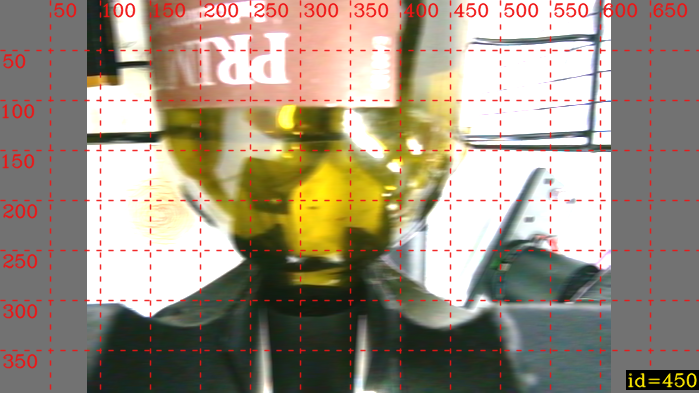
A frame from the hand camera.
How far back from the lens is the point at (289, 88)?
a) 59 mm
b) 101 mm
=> a) 59 mm
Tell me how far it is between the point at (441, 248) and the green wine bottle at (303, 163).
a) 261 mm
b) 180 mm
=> a) 261 mm
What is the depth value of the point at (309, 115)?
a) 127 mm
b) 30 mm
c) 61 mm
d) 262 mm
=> c) 61 mm
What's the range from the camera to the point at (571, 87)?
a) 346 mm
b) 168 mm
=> a) 346 mm
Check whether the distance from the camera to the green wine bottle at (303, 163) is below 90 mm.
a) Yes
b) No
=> a) Yes
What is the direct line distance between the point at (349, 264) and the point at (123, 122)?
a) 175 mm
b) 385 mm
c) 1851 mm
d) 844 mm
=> a) 175 mm
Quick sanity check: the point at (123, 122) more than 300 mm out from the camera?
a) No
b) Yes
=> a) No
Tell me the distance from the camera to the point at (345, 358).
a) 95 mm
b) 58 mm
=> a) 95 mm
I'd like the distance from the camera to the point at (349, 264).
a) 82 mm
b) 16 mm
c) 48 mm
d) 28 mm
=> a) 82 mm
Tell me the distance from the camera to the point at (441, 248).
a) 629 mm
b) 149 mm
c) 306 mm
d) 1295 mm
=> c) 306 mm
